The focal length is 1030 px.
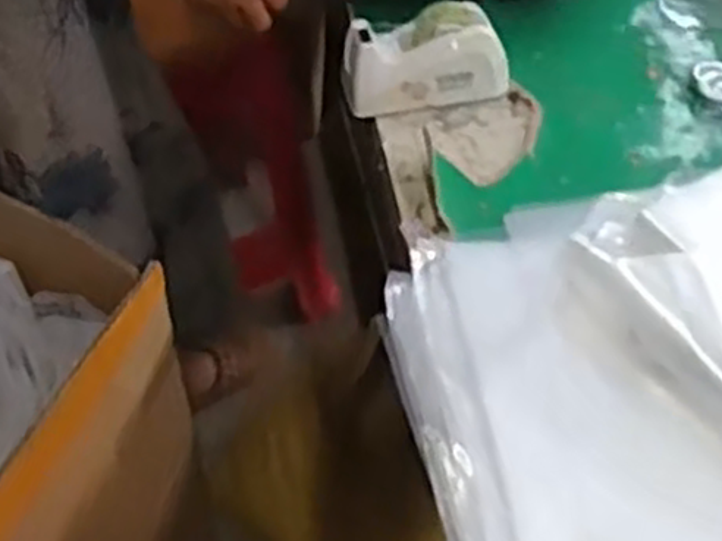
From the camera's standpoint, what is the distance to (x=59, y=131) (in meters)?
0.757

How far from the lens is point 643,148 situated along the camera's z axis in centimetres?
72.8

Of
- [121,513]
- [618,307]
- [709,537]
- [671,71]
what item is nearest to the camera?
[709,537]

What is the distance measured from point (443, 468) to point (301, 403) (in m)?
0.659

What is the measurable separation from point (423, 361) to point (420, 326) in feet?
0.085

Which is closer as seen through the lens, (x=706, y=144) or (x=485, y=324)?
(x=485, y=324)

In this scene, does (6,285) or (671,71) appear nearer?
(6,285)

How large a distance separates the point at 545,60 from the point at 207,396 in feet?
2.390

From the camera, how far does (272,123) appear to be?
55.44 inches

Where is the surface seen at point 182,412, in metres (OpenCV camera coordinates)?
(-0.125, 0.100, 0.721)

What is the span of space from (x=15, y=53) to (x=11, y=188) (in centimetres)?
11.8

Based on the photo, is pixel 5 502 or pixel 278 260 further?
pixel 278 260

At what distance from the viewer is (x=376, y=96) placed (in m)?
0.752

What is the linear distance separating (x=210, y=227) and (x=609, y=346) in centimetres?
75.4

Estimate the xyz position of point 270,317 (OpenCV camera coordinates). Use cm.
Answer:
(-13.2, 6.7, 149.4)

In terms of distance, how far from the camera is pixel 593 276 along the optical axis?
62.4 centimetres

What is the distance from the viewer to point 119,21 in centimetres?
93.7

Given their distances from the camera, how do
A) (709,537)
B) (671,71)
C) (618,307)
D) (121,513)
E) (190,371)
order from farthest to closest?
1. (190,371)
2. (671,71)
3. (121,513)
4. (618,307)
5. (709,537)

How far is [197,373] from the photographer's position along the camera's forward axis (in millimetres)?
1362

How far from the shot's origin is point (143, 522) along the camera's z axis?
2.308ft

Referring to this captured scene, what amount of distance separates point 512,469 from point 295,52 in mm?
908

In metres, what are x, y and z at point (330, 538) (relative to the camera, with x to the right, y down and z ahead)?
(-0.036, 0.291, 1.154)

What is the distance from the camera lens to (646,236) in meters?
0.635
